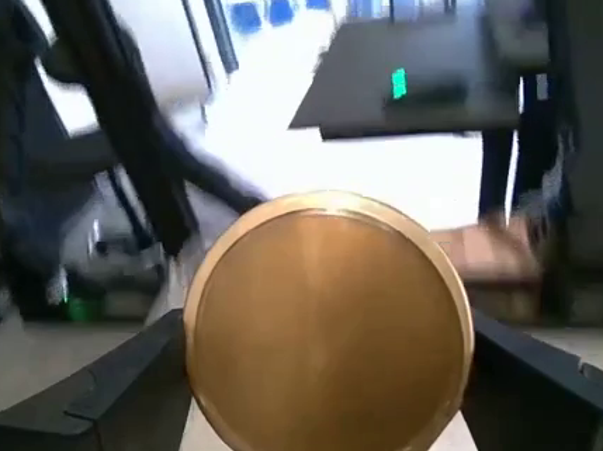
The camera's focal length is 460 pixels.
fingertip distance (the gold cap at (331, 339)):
1.6 centimetres
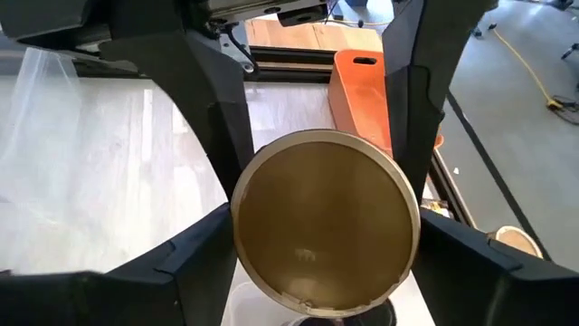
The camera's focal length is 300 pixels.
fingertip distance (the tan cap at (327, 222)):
1.5 centimetres
